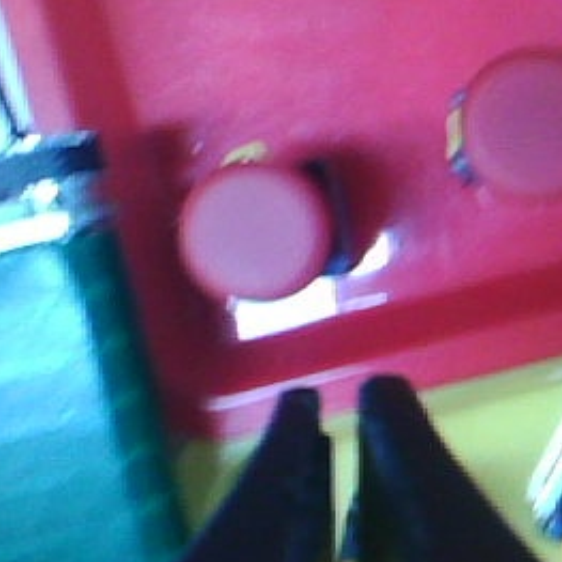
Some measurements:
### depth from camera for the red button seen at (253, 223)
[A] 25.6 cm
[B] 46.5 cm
A

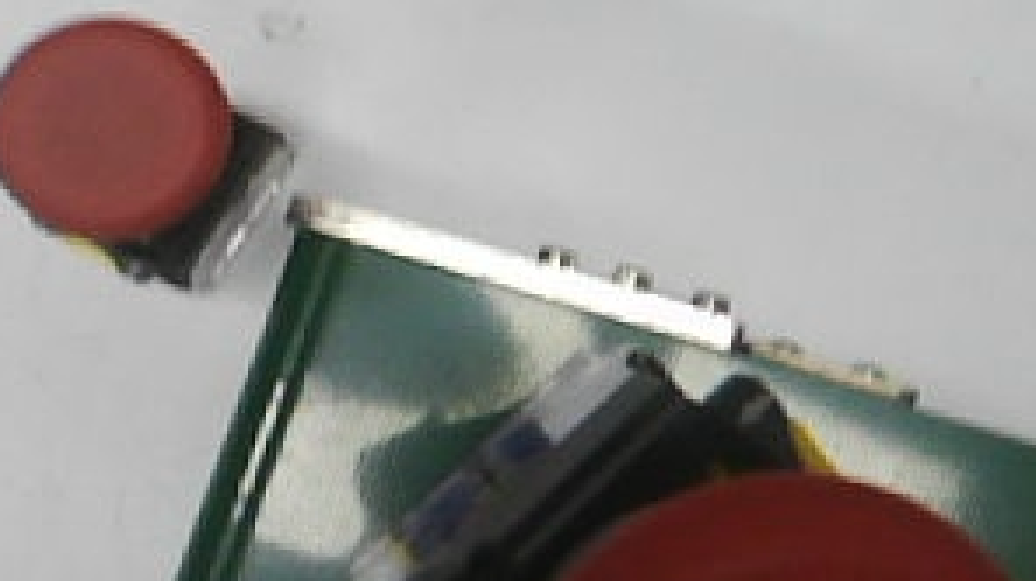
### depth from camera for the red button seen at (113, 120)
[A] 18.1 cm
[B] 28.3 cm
B

